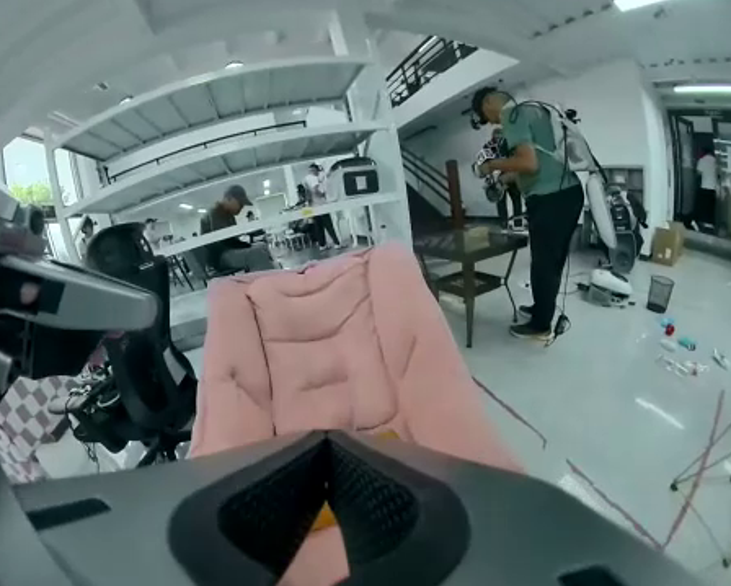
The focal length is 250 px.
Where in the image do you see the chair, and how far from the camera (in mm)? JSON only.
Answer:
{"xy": [304, 351], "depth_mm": 704}

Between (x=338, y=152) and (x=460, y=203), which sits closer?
(x=338, y=152)

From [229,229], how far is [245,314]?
0.720m

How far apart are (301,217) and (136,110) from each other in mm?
1148

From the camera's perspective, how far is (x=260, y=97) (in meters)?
1.306

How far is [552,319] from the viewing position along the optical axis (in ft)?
4.991

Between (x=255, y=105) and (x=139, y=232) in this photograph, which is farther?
(x=255, y=105)

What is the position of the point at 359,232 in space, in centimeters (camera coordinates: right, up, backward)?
(-9.5, 116.3, -472.0)

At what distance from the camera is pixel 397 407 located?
2.098 ft

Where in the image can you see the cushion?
(315, 567)

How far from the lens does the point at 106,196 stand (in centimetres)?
85.3

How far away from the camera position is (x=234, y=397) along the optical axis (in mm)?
530

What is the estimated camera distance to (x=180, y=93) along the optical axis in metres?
0.903

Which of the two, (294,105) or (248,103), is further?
(294,105)

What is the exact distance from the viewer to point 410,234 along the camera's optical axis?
1.534m

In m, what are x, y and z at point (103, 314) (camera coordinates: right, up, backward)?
(-0.146, -0.010, -0.093)

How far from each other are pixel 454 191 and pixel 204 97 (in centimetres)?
418.2

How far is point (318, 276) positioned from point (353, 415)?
413 millimetres

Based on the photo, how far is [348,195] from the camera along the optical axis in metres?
1.457
